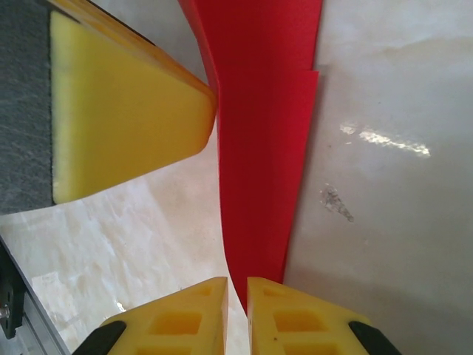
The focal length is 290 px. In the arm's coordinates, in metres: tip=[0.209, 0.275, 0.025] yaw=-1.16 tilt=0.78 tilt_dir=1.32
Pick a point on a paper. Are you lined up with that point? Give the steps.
Paper: pixel (259, 148)
Spot straight below the gripper: (266, 276)
Offset right in the image ≈ 0.003 m
Offset up in the image ≈ 0.045 m
Image right, in the arm's axes = (cos(yaw), sin(yaw)) = (cos(-1.16), sin(-1.16)) = (0.399, -0.917)
Image up, in the arm's axes = (-sin(yaw), cos(yaw)) = (0.917, 0.399)
Move = offset right × image right + offset up × image up = 0.003 × (0.399, -0.917) + 0.045 × (0.917, 0.399) = (0.042, 0.015) m
New position = tip + move = (0.209, 0.275) + (0.042, 0.015) = (0.251, 0.290) m
Length of the move = √(0.042² + 0.015²) = 0.045 m
Lined up (within 0.02 m)? 0.045 ≥ 0.02, so no
